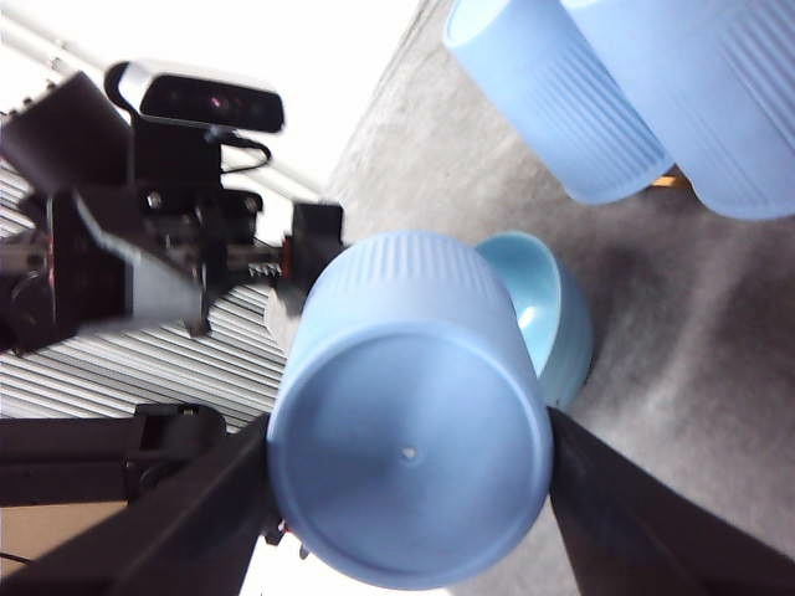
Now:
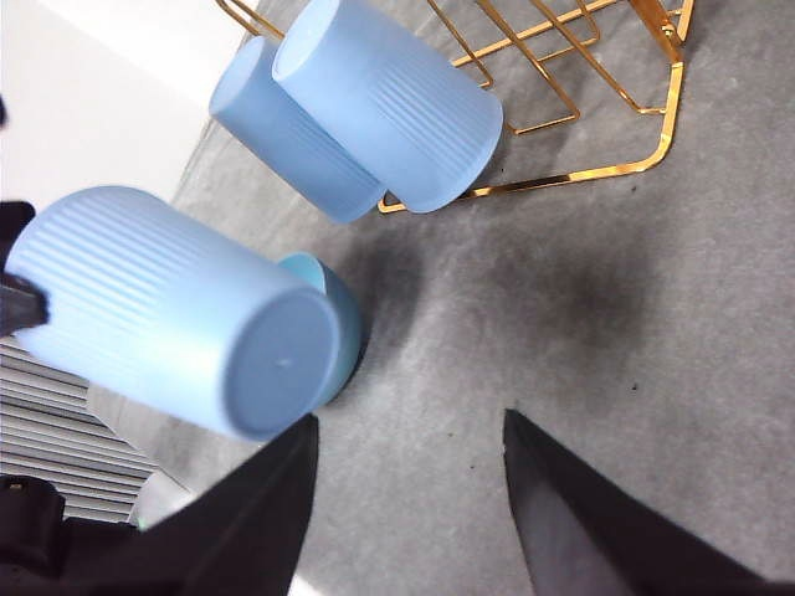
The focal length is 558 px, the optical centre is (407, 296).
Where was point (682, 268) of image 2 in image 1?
out of view
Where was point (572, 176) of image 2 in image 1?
out of view
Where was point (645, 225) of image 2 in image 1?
out of view
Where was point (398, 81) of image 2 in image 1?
[779, 17]
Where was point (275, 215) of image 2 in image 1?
[478, 157]
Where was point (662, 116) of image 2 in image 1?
out of view
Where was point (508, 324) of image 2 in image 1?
out of view
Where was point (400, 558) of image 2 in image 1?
out of view
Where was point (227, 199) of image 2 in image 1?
[423, 126]
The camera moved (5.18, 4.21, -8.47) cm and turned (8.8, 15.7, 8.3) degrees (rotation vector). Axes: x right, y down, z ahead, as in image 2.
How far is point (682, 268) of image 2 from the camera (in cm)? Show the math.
In image 1: out of view, so can't triangulate
Estimated depth ≈ 25.2 cm
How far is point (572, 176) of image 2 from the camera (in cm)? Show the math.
In image 1: out of view, so can't triangulate
Estimated depth ≈ 31.7 cm
